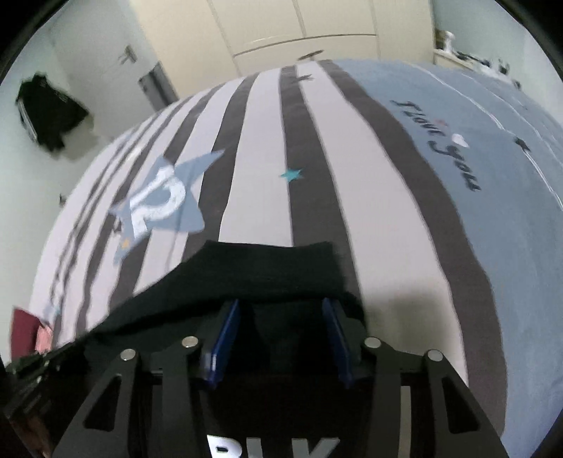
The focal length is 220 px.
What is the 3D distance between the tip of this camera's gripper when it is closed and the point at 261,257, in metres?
0.038

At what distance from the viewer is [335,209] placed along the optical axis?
0.170 m

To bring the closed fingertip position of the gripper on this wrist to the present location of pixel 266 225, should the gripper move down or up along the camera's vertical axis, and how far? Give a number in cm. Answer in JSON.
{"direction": "up", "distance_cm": 5.3}

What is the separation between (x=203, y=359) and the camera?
72 mm

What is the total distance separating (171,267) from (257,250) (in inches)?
3.52

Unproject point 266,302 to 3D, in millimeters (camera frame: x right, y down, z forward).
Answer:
(-10, 35, 132)

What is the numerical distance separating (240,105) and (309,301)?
37.6cm

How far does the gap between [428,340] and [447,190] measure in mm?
133

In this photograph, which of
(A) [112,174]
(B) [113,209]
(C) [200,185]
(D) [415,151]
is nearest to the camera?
(D) [415,151]

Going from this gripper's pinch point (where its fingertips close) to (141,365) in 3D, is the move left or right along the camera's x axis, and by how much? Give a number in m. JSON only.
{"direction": "left", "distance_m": 0.058}

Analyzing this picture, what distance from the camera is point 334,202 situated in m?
0.174

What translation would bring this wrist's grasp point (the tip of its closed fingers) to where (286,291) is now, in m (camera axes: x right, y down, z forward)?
(0.002, -0.008, 0.003)

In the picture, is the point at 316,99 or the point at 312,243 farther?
the point at 316,99

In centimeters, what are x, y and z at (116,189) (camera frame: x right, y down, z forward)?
(-31.6, -10.6, 31.7)

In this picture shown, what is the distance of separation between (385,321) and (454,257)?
72 millimetres

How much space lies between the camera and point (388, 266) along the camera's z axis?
0.134 metres

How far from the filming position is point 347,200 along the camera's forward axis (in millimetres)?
171

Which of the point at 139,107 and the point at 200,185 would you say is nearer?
the point at 200,185

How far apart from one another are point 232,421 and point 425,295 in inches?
5.60

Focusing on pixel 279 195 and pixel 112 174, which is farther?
pixel 112 174

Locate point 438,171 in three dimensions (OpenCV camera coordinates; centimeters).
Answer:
(15.4, -7.3, 16.6)

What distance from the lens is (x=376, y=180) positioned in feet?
0.576

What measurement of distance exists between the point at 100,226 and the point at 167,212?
0.175 m

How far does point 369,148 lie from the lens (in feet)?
0.655

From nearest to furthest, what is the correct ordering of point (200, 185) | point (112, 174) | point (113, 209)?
1. point (200, 185)
2. point (113, 209)
3. point (112, 174)

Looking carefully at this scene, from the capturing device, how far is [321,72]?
37.8 centimetres

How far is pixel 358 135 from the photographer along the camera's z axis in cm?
21.6
